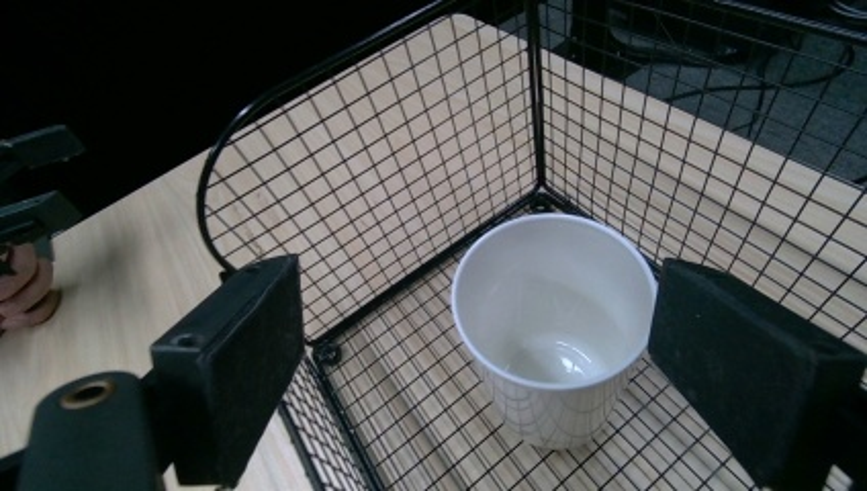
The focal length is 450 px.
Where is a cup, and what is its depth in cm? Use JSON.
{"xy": [553, 330], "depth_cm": 24.0}
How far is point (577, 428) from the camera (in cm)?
17.8
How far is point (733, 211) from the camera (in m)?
0.282
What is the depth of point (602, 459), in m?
0.217
